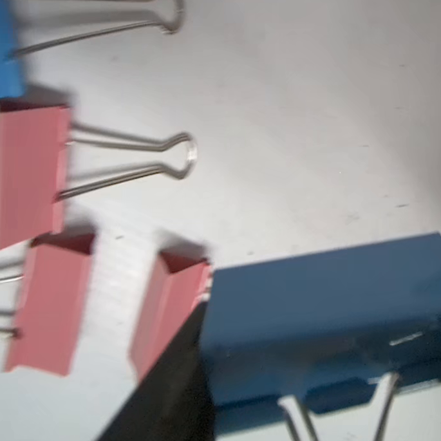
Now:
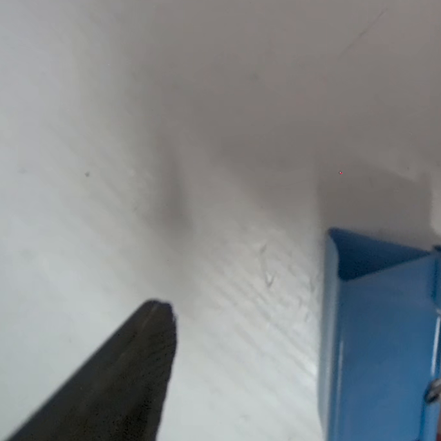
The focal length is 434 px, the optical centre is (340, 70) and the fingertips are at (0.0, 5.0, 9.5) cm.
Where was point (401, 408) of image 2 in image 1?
out of view
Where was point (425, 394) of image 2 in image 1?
[8, 55]
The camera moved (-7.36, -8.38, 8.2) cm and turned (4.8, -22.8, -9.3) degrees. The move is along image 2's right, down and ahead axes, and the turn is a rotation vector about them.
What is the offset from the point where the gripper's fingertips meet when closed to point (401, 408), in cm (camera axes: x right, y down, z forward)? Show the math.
Match in image 1: out of view, so can't triangulate
Estimated depth ≈ 11.3 cm
Right of the camera ≈ 1.6 cm
Down from the camera ≈ 8.2 cm
From the fingertips = (right, down, depth) − fingertips = (1.6, 8.2, 11.3) − (0.0, 5.0, 9.5) = (1.6, 3.2, 1.8) cm
Would the fingertips close on that exact spot? no
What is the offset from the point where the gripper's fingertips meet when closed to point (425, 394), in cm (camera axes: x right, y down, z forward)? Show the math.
Match in image 1: (8, 55)
Lens distortion: small
Corrected for the turn = (8, 55) rotated by (-4.8, 22.8, 9.3) degrees = (229, 60)
Shift in y = 60 − 394 = -334 px
Pixels from centre = 60 − 70 = -10 px
Depth = (focal length × move down − pixels from centre × move ahead) / shift = (434 × (-8.38) − (-10) × 8.2) / (-334) = (-3636.92 − (-82)) / (-334) = -3554.92 / (-334) = 10.6 cm
Right of the camera ≈ 2.1 cm
Down from the camera ≈ 7.4 cm
From the fingertips = (right, down, depth) − fingertips = (2.1, 7.4, 10.6) − (0.0, 5.0, 9.5) = (2.1, 2.4, 1.1) cm
Would the fingertips close on that exact spot? no
